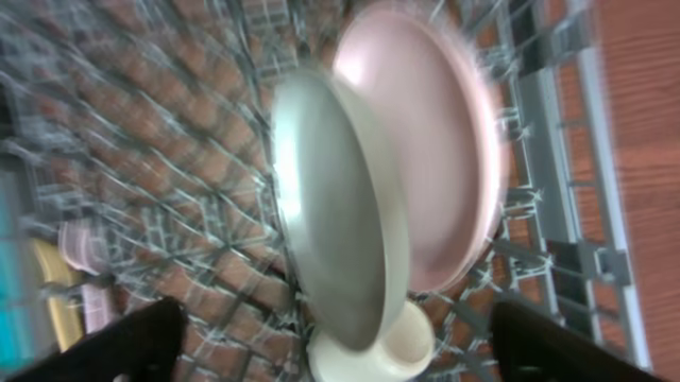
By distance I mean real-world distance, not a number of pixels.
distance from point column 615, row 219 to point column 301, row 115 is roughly 25.5 cm
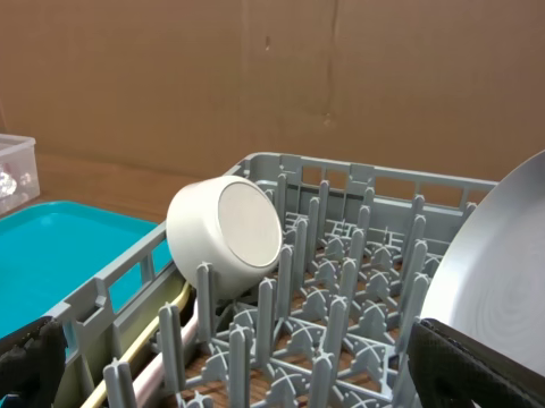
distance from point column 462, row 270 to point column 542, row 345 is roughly 11.6 cm
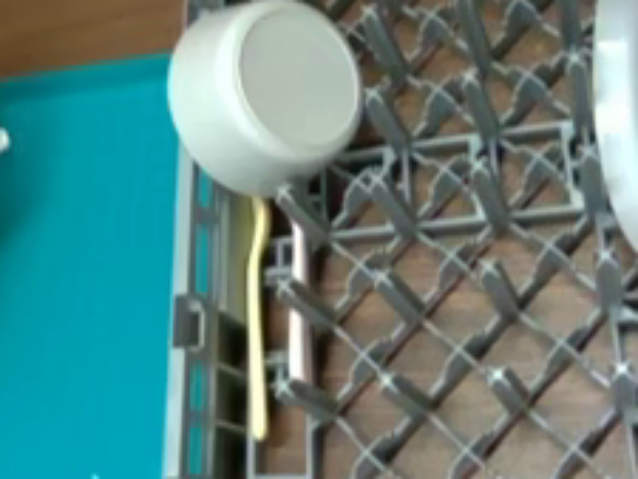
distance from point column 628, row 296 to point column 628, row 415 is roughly 6.2 cm
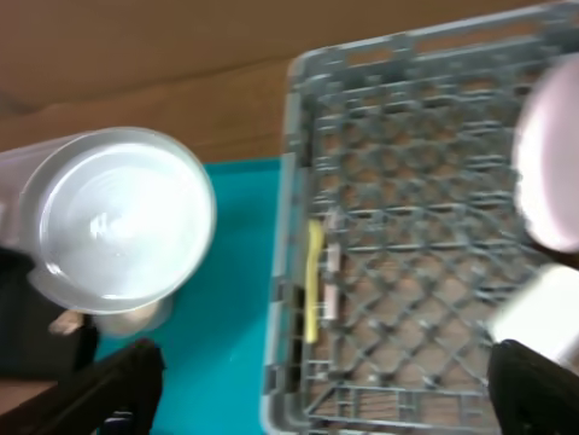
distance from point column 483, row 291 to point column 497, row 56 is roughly 31.9 cm
